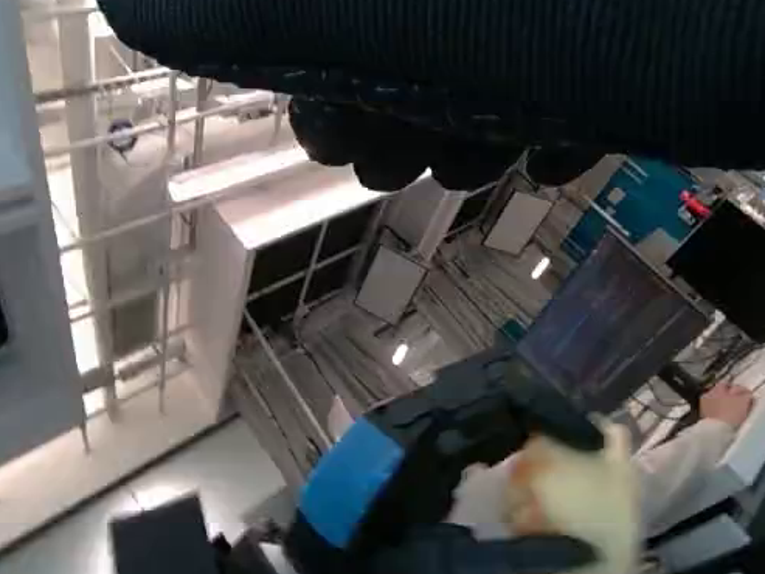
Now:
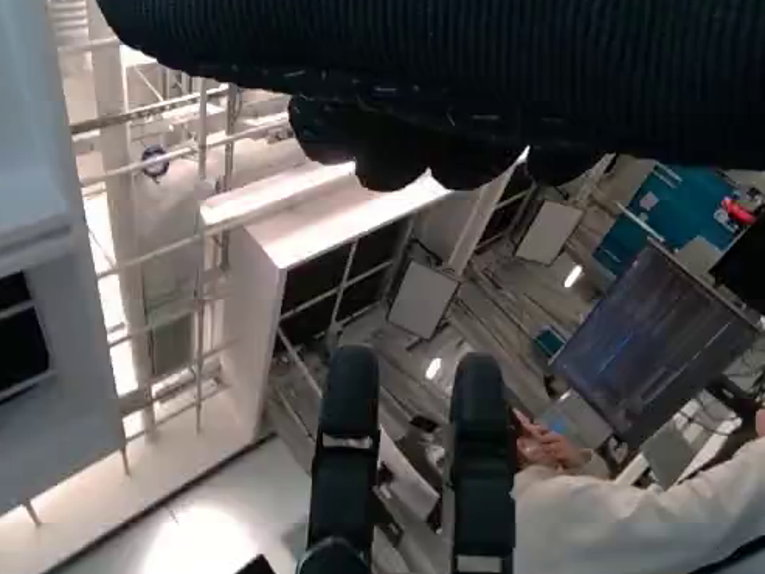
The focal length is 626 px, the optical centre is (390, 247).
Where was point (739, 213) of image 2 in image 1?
[696, 207]
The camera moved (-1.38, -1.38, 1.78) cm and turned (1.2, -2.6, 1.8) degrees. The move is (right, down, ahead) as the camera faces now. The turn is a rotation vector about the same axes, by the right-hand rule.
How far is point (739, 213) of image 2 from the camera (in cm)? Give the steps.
In image 1: (696, 207)
Lens distortion: small
Without the rotation = (696, 207) rotated by (-1.2, 2.6, -1.8) degrees = (730, 209)
Parallax in x = 730 − 739 = -9 px, too small to triangulate
Depth ≈ 181.9 cm
